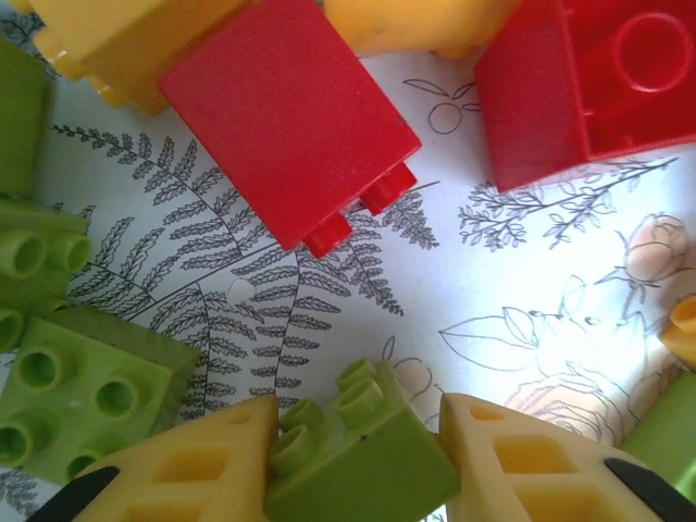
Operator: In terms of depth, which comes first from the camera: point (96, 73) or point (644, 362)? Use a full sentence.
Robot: Of point (644, 362) and point (96, 73), the one nearer the lens is point (96, 73).
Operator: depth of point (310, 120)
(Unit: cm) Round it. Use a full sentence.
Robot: In this image, the depth of point (310, 120) is roughly 7 centimetres.
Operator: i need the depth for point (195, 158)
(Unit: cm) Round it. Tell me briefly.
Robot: The camera is separated from point (195, 158) by 11 centimetres.
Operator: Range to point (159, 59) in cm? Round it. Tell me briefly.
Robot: Point (159, 59) sits 9 centimetres from the camera.
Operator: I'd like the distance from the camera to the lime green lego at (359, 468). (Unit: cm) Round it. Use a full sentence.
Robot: Relative to the camera, the lime green lego at (359, 468) sits at a depth of 7 centimetres.
